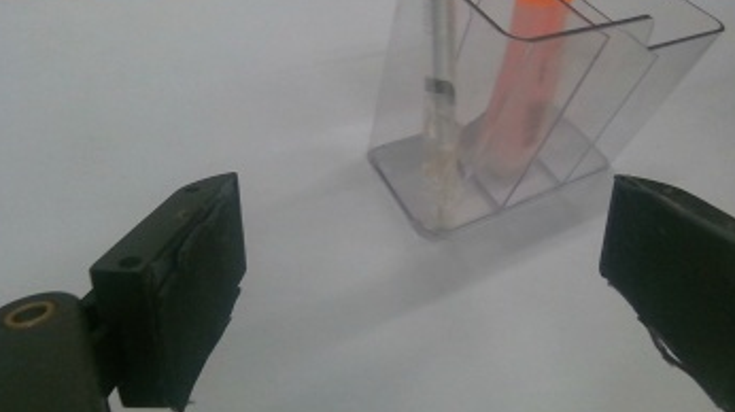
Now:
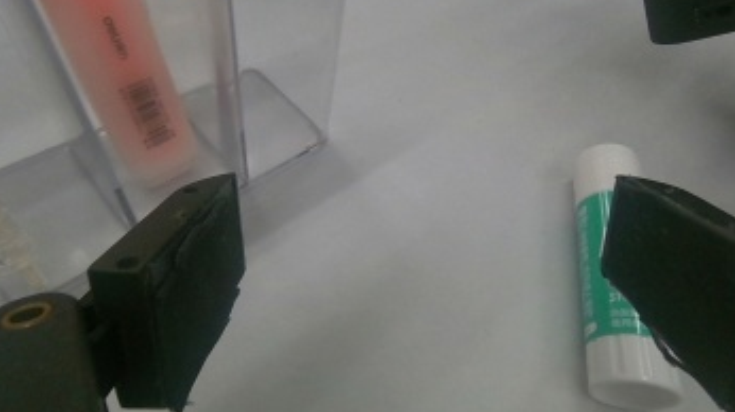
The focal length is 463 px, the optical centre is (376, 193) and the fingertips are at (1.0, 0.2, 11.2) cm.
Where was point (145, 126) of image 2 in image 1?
[528, 132]
